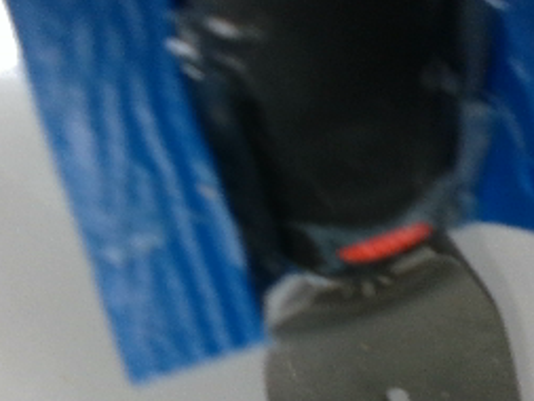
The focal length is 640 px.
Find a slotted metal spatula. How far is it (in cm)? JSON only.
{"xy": [391, 357], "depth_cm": 10.7}
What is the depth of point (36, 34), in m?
0.05
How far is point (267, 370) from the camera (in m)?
0.11
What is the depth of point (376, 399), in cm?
11.0
